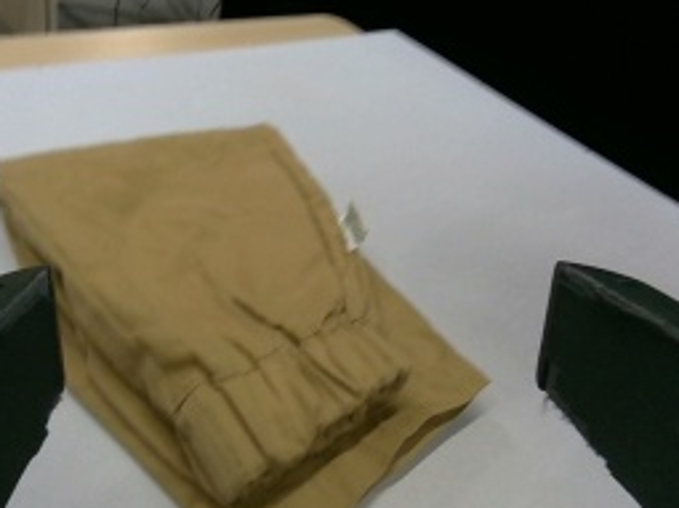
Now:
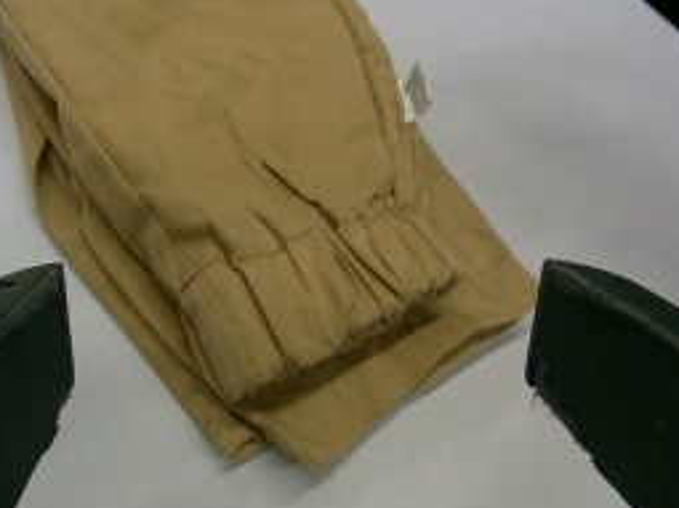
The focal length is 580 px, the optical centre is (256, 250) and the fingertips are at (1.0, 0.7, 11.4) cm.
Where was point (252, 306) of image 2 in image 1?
[235, 418]
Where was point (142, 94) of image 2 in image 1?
[129, 255]
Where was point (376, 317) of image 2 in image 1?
[340, 415]
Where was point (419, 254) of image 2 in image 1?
[370, 358]
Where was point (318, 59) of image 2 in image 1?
[270, 208]
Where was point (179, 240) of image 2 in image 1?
[170, 371]
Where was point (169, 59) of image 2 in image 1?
[148, 224]
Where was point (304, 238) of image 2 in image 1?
[273, 356]
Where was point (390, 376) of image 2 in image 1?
[361, 466]
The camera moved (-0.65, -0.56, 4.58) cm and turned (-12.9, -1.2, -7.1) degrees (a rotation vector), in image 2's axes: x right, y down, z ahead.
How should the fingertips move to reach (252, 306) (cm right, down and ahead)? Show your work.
Match in image 1: (235, 418)
Lens distortion: small
With the camera's turn undone = (235, 418) rotated by (12.9, 1.2, 7.1) degrees = (236, 280)
Shift in y = 280 − 306 = -26 px
Pixels from centre = 280 − 250 = 30 px
Depth = (focal length × move down − pixels from centre × move ahead) / shift = (580 × (-0.56) − 30 × 4.58) / (-26) = (-324.8 − 137.4) / (-26) = -462.2 / (-26) = 17.8 cm
Right of the camera = (x − centre x) × depth / focal length = (252 − 256) × 17.8 / 580 = -0.1 cm
Down from the camera = (y − centre y) × depth / focal length = (306 − 250) × 17.8 / 580 = 1.7 cm
Offset = (right, down, depth) − fingertips = (-0.1, 1.7, 17.8) − (1.0, 0.7, 11.4) = (-1.1, 1.0, 6.4) cm
Is that point where the fingertips would close? no
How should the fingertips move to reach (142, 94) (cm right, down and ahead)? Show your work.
Match in image 1: (129, 255)
Lens distortion: small, but the point shifts too little to triangulate reliably
Estimated depth ≈ 23.5 cm
Right of the camera = (x − centre x) × depth / focal length = (142 − 256) × 23.5 / 580 = -4.6 cm
Down from the camera = (y − centre y) × depth / focal length = (94 − 250) × 23.5 / 580 = -6.3 cm
Offset = (right, down, depth) − fingertips = (-4.6, -6.3, 23.5) − (1.0, 0.7, 11.4) = (-5.6, -7.0, 12.1) cm
Is that point where the fingertips would close? no
